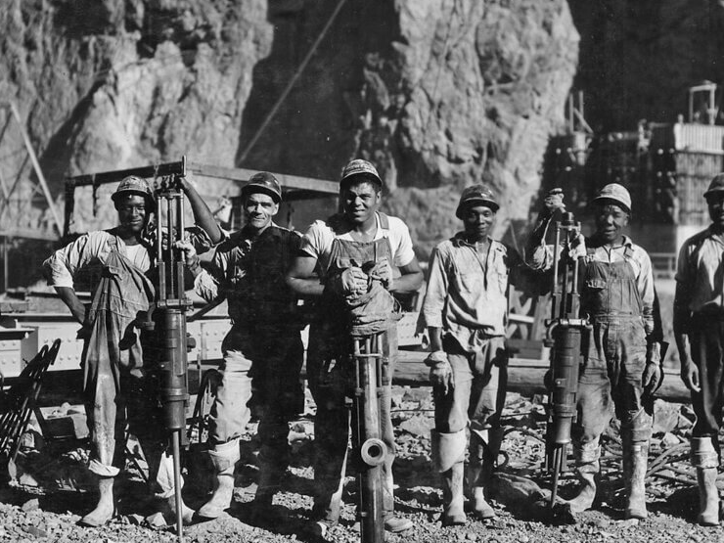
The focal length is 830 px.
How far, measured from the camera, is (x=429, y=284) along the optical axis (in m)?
4.79

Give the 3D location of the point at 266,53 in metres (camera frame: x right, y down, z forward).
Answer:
(-3.14, -7.20, 27.64)

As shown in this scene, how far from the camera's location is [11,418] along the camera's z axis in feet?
18.9

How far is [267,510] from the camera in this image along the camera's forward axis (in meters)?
4.84

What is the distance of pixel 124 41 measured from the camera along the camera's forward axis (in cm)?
2653

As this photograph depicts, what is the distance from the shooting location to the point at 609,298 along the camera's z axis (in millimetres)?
4882

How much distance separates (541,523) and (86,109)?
24.2m

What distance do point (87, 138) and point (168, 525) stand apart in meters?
22.7

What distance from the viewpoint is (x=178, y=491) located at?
4.39 meters

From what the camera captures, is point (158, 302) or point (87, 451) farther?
point (87, 451)

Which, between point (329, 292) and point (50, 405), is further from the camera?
point (50, 405)

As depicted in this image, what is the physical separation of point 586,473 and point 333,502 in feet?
5.05

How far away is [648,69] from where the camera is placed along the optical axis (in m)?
28.3

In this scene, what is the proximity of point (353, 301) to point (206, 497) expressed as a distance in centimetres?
160

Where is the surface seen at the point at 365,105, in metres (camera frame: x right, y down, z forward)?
(0.11, -5.33, 26.76)

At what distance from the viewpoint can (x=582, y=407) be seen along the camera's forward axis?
4.89 m

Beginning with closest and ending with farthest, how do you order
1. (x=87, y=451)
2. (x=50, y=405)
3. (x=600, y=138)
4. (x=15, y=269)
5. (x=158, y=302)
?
(x=158, y=302)
(x=87, y=451)
(x=50, y=405)
(x=15, y=269)
(x=600, y=138)

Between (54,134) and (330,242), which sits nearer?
(330,242)

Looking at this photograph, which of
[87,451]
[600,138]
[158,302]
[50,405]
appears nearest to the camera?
[158,302]

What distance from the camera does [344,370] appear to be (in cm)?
442

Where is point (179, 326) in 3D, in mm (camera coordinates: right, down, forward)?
(-984, 296, 4522)

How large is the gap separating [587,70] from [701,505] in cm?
2600

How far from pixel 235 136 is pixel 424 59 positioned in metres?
6.60
